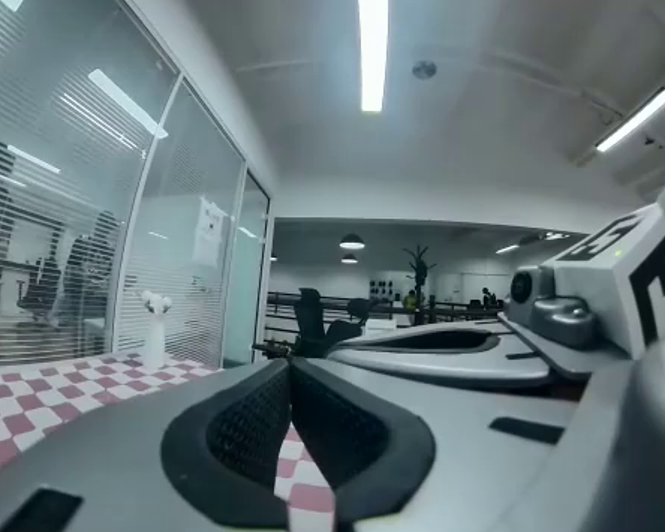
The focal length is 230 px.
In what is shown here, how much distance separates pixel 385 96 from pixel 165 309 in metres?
2.750

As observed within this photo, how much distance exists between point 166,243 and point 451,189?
124.22 inches

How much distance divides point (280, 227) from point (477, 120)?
12.639 feet

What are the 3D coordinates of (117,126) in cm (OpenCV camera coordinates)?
(-90.5, -60.0, 58.6)

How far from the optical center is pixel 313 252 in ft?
15.035

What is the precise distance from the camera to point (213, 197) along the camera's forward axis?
1.452 m

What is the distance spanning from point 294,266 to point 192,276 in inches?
128.14

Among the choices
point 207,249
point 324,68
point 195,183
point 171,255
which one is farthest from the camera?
point 324,68

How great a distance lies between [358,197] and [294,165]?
994 millimetres

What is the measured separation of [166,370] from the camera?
71.1cm

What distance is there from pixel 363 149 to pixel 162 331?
3062mm

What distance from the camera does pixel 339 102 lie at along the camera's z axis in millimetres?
2127

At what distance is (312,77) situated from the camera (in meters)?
1.795

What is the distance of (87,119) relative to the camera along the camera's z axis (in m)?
0.436

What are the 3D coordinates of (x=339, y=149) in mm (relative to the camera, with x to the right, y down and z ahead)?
(138, -1600, 2897)

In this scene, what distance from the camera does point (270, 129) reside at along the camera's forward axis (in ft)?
7.969

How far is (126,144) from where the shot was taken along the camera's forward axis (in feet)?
2.157

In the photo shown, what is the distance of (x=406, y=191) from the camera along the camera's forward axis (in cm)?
280.3

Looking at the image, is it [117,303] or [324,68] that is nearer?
[117,303]

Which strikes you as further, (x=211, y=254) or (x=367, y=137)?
(x=367, y=137)

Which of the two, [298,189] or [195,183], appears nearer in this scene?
[195,183]

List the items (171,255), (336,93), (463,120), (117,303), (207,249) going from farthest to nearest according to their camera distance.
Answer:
(463,120), (336,93), (207,249), (171,255), (117,303)

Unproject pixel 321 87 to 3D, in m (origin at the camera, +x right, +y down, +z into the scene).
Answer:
(-0.040, -1.823, 1.926)
